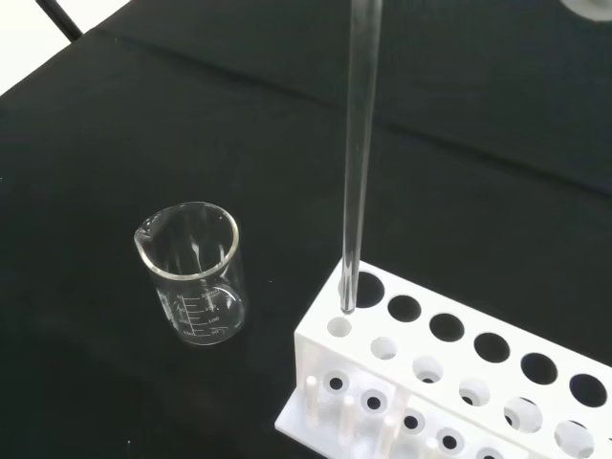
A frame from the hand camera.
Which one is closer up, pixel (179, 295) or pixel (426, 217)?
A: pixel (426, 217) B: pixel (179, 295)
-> B
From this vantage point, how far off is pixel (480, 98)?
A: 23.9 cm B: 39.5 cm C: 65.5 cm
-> C
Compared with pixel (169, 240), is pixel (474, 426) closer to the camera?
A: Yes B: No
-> A
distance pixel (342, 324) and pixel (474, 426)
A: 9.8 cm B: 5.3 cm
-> A
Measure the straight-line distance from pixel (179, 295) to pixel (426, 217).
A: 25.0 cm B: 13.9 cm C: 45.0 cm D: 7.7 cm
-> A
